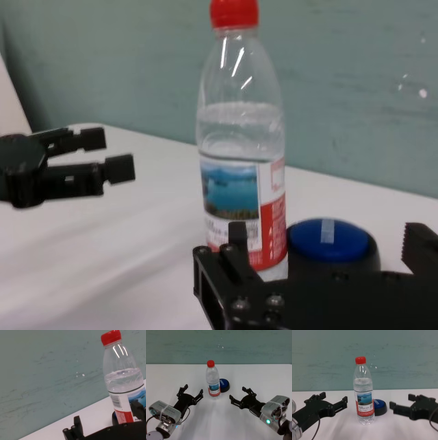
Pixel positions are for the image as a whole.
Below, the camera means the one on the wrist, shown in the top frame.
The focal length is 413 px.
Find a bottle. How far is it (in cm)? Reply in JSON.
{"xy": [239, 152], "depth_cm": 27.0}
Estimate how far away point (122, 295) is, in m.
0.35
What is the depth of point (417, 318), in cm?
10.3
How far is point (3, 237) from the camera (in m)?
0.46
